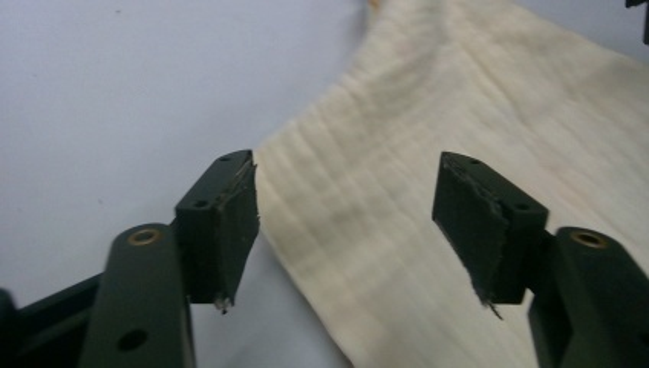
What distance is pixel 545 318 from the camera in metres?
0.07

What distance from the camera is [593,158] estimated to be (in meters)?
0.18

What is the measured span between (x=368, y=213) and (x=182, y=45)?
14.1cm

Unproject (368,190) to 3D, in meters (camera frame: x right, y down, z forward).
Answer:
(0.020, 0.003, 0.151)

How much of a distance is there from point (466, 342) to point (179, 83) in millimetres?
178

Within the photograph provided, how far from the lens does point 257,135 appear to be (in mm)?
162

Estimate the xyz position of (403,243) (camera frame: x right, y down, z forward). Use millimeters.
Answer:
(34, 25, 142)

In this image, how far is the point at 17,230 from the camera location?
0.13 metres

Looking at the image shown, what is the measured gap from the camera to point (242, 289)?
12.8cm

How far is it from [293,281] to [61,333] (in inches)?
3.12

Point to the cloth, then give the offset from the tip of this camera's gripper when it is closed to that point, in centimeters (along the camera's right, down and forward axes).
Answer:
(429,175), offset (4.0, -0.6, 4.7)

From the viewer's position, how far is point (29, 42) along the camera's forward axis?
17.6 centimetres

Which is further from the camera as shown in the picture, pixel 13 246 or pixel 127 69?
pixel 127 69

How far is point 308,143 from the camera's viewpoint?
0.16 m

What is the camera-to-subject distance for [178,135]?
15.8cm

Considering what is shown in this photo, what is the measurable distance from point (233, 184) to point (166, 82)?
0.12 metres

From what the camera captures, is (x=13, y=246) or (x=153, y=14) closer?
(x=13, y=246)

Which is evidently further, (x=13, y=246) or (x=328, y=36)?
(x=328, y=36)
